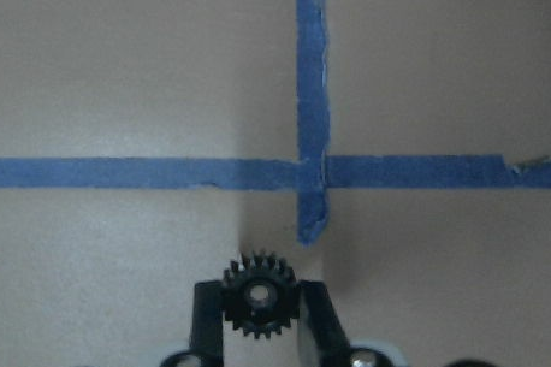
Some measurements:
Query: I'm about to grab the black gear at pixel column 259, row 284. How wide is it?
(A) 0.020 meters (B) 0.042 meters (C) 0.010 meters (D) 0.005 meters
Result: A
